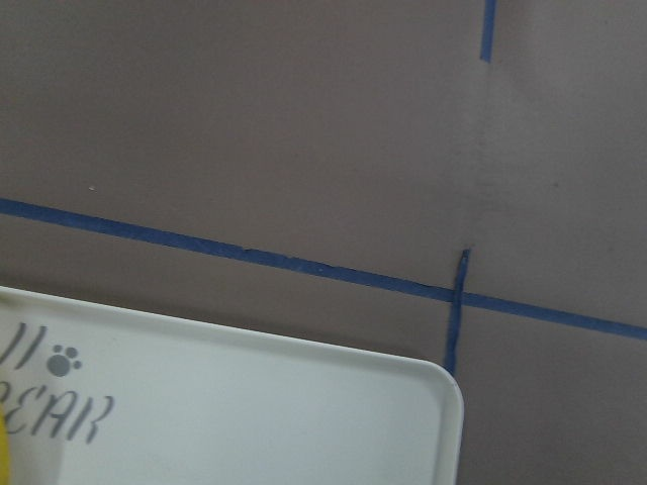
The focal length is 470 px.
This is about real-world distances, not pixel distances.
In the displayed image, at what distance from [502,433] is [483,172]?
203mm

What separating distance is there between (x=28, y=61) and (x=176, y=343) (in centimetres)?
22.0

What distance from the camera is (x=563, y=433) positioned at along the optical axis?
35.9 centimetres

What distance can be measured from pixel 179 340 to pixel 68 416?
7.8cm

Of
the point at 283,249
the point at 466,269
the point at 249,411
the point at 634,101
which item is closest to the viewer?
the point at 249,411

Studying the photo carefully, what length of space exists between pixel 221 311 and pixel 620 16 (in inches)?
18.11

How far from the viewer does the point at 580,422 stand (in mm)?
364

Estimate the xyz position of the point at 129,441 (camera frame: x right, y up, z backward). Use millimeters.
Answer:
(-121, -122, -292)

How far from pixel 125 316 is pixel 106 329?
0.015 m

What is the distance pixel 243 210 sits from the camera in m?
0.336

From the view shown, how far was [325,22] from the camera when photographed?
37.8 centimetres

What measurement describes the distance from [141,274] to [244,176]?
0.098 metres

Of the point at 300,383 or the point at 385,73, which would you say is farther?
the point at 385,73

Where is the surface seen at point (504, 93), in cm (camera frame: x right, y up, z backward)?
(15.5, 13.0, -40.3)

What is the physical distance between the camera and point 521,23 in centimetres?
42.0

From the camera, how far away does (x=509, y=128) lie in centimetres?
39.8

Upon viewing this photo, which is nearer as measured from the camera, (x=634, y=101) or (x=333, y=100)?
(x=333, y=100)

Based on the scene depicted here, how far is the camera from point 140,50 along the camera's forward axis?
0.341 meters

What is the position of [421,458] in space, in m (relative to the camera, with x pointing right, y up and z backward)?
(0.068, -0.149, -0.328)

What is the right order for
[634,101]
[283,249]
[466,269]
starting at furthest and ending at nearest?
1. [634,101]
2. [466,269]
3. [283,249]

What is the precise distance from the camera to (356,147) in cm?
36.4

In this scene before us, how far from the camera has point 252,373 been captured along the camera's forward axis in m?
0.315

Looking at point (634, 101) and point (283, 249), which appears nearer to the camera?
point (283, 249)
